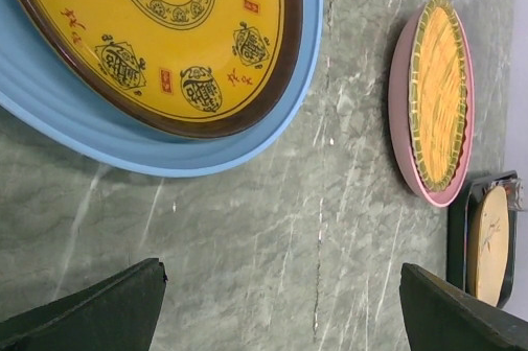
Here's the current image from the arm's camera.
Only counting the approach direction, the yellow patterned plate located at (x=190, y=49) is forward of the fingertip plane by 0.098 metres.
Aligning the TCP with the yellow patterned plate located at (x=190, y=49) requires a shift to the left.
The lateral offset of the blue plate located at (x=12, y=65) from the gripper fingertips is 0.081 metres to the left.
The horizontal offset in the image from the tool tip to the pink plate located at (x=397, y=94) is 0.086 metres to the right.
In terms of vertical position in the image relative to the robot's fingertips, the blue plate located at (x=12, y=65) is further up.
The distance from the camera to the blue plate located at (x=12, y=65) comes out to 0.122 metres.
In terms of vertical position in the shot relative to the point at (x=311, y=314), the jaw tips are further up.
